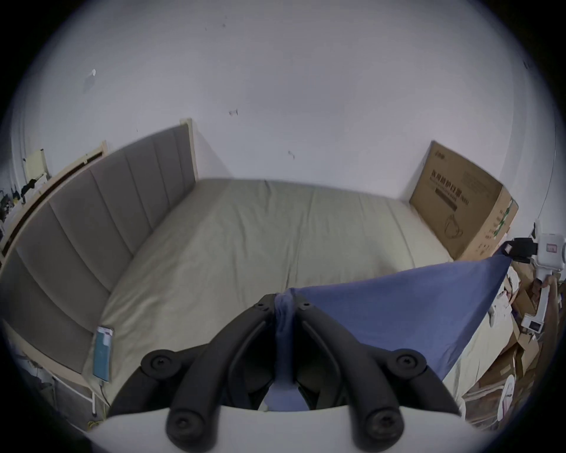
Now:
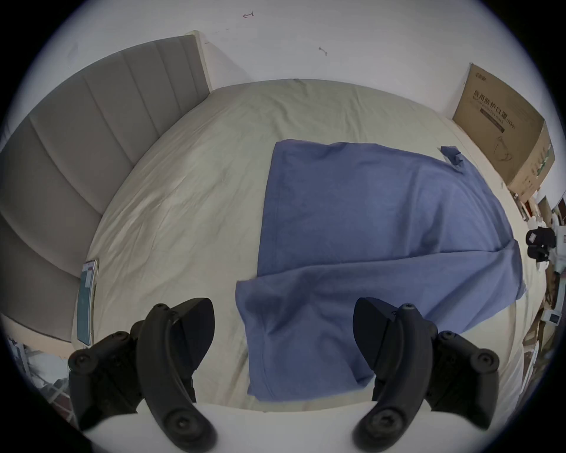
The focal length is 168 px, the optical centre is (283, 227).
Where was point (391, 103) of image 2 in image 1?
[342, 208]
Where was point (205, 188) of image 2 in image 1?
[188, 304]
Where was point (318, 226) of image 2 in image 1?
hidden
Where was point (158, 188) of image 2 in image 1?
[156, 292]
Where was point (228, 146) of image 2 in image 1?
[202, 271]
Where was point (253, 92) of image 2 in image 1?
[227, 200]
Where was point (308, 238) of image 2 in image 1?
hidden
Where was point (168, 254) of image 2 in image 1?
[168, 341]
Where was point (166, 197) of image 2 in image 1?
[163, 303]
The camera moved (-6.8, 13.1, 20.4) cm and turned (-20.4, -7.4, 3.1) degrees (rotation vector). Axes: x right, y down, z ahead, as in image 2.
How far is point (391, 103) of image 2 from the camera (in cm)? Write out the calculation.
In image 1: (342, 208)
Lens distortion: too large to triangulate
Depth by eye ≈ 46.2 cm
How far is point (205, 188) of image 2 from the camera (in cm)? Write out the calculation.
In image 1: (188, 304)
Lens distortion: too large to triangulate
Depth by eye ≈ 24.1 cm
